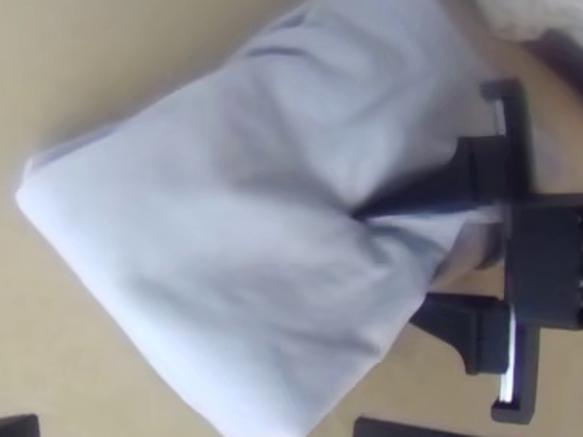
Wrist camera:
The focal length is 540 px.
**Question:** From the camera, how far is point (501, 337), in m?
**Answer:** The camera is 0.245m from point (501, 337).

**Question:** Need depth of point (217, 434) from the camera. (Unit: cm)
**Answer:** Roughly 23.3cm from the viewpoint.

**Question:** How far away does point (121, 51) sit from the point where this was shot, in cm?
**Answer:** 32.6cm, roughly.

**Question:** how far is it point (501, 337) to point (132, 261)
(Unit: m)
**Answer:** Best guess: 0.178m.

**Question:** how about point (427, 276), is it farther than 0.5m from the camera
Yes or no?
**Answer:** No

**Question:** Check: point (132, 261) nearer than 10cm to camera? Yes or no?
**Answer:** No

